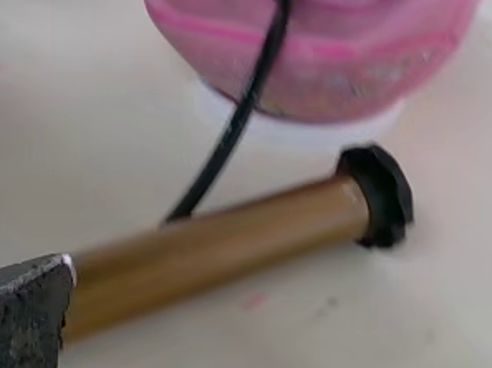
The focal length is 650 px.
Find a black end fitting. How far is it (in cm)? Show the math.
Position in the image: (371, 166)
Edge pixels: (364, 147), (394, 244)
Size in the image = sqrt((394 - 364)**2 + (244 - 147)**2) = 102 px
Actual size ~ 4.1 cm
Depth = focal length * actual size / size in the image = 650 * 4.1 / 102 = 26.1 cm
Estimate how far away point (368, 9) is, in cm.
27.8
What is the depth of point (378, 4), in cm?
27.6
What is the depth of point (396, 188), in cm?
25.4
